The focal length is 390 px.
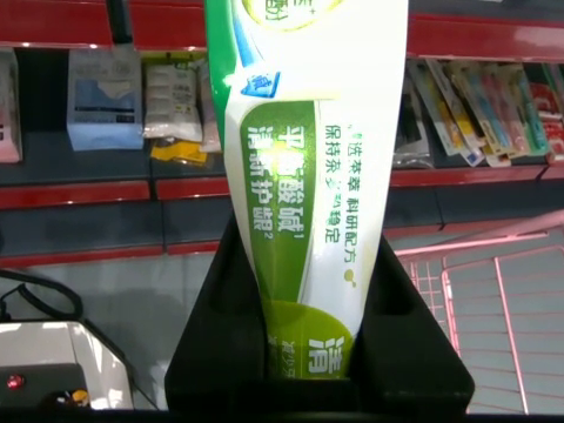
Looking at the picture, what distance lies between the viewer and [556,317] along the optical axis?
1382 millimetres

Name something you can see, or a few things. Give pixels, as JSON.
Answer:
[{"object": "pink wire cart", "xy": [525, 307]}]

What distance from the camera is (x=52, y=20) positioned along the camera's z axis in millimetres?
280

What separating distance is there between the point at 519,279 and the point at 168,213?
1214 mm

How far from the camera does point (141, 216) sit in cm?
103.0

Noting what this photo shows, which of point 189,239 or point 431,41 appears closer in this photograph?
point 431,41

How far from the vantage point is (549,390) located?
51.98 inches

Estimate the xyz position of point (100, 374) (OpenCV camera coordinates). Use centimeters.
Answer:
(-40.6, 36.4, 82.8)

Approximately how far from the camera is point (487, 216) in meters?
1.268

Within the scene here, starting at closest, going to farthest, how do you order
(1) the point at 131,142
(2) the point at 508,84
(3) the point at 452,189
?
(1) the point at 131,142 → (2) the point at 508,84 → (3) the point at 452,189

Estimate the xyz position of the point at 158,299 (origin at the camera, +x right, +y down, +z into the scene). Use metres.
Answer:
(-0.362, 0.256, 1.090)

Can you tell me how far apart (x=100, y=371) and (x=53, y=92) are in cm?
59.5

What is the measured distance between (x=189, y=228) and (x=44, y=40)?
0.789m

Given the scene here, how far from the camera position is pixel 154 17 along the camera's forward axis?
0.968 feet

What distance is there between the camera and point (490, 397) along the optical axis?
1260 millimetres

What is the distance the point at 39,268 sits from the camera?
1.030 metres

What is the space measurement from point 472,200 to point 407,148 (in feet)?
2.025

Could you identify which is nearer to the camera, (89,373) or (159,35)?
(159,35)
